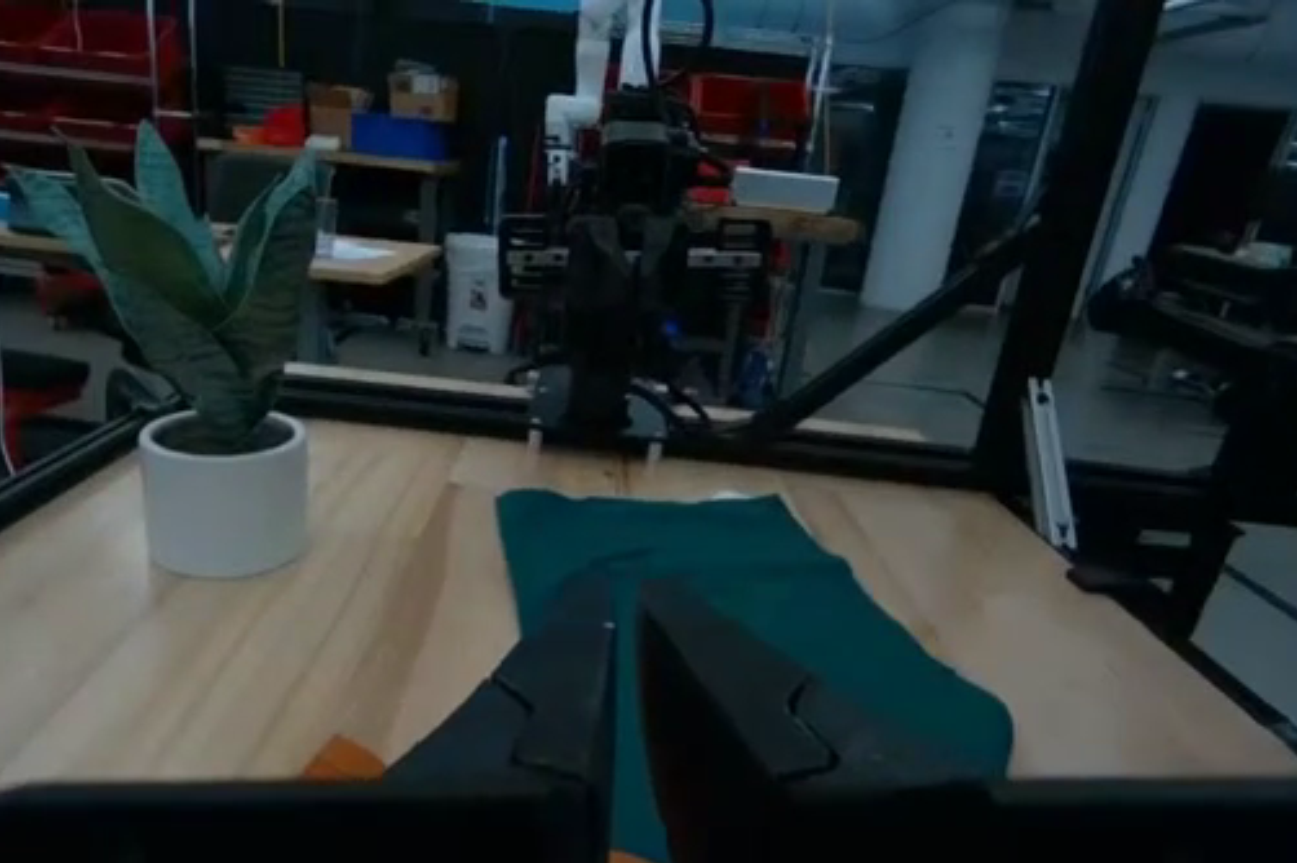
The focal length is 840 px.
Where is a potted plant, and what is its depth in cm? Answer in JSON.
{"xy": [207, 308], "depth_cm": 42.5}
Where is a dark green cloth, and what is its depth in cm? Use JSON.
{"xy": [724, 543], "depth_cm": 58.2}
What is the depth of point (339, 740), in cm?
34.4
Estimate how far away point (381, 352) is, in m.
4.49
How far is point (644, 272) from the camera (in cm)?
53.7
